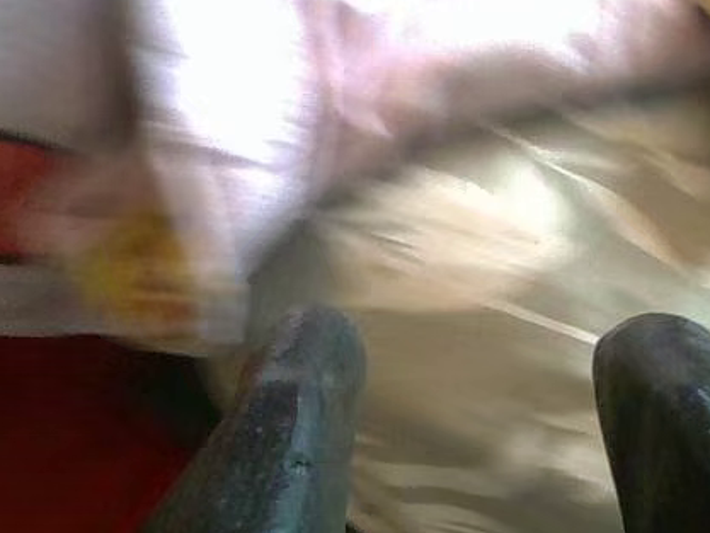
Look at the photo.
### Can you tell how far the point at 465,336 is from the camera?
24.5 cm

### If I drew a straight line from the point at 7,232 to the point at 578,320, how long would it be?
20.6 cm

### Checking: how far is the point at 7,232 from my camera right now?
26.1 cm

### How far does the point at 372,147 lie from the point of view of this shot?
23.6 cm

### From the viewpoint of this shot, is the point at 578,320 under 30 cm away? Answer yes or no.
yes

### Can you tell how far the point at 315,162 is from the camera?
22.4 cm

